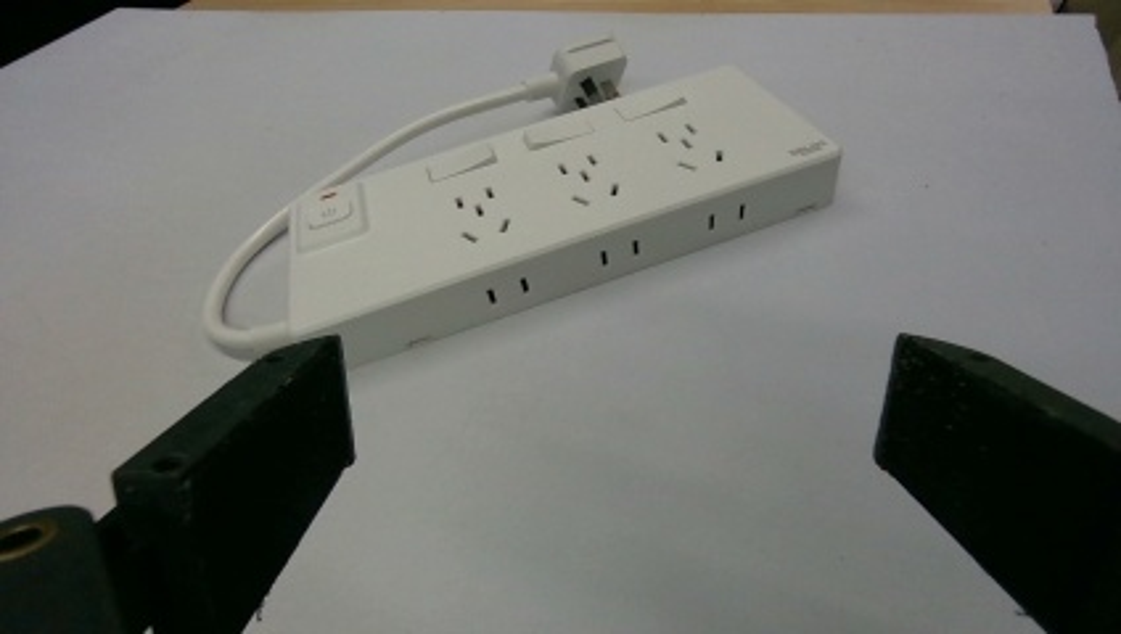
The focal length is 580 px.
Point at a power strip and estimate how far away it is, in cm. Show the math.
Position in the image: (437, 244)
Endpoints: (291, 293), (813, 129)
Apparent span = √((813 − 291)² + (293 − 129)²) = 547 px
True span ≈ 20.9 cm
Depth = focal length × true span / apparent span = 580 × 20.9 / 547 = 22.2 cm
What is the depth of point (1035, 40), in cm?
28.6
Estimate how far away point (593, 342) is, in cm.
20.3
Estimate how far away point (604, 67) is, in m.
0.28
